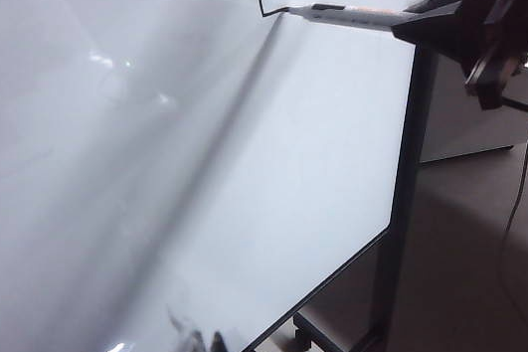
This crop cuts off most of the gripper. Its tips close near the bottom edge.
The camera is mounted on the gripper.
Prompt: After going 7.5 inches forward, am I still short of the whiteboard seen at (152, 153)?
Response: Yes.

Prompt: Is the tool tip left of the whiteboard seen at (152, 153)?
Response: No.

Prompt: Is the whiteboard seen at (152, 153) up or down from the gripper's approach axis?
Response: Down.

